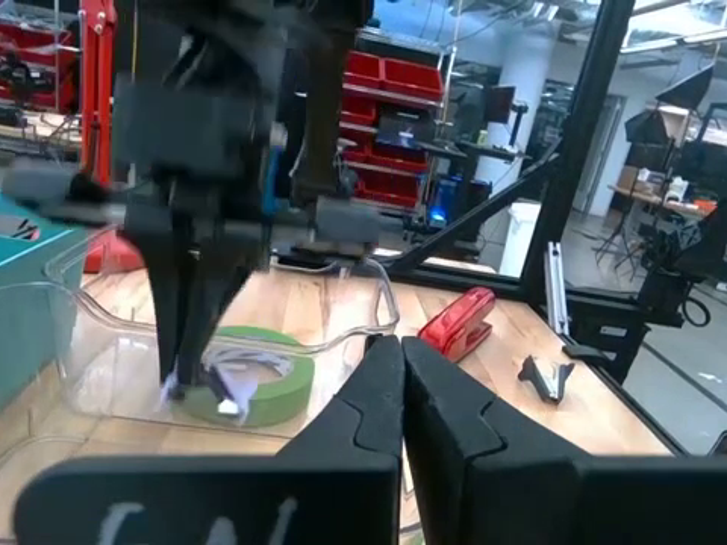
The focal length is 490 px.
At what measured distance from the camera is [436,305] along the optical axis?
27.91 inches

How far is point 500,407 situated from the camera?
72mm

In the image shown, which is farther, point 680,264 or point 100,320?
point 680,264

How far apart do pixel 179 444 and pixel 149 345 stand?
146mm

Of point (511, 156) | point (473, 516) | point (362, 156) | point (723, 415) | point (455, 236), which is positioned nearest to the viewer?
point (473, 516)

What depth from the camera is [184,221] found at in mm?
224

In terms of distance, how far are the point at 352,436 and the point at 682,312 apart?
3.129 ft

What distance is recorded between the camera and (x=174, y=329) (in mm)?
233

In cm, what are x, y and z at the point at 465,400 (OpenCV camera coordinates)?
(1.5, 1.9, 7.4)

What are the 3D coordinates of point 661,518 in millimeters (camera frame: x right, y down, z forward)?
(21, 18, 35)

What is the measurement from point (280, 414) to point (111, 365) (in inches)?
6.13

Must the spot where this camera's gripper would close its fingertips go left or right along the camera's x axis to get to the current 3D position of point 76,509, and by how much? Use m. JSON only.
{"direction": "left", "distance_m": 0.029}

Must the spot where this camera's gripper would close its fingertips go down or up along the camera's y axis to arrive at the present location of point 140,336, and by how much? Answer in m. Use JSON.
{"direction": "down", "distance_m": 0.042}

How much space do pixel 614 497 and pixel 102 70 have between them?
68.1 centimetres

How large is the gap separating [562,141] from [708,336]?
3.471 meters

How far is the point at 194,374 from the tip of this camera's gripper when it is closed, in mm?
167

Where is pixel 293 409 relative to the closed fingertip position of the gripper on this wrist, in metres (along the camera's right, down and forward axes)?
(-0.066, 0.090, 0.283)

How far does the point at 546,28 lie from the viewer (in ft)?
14.210

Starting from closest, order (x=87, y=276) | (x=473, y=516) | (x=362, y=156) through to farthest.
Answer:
(x=473, y=516), (x=87, y=276), (x=362, y=156)

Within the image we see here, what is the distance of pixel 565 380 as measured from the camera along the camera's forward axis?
20.75 inches

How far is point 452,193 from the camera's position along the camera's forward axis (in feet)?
13.515

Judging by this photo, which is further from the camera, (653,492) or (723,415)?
(723,415)

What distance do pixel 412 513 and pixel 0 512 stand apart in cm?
24.2

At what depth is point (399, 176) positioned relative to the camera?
435.4 centimetres

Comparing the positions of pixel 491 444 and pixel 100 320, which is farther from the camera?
pixel 100 320

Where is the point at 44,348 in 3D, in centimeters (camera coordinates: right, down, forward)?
(-24.5, 5.9, 37.0)

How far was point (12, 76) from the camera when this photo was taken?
8.081 ft
